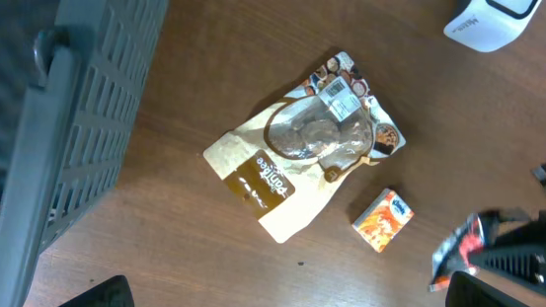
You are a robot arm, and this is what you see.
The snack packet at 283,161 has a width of 5.4in.
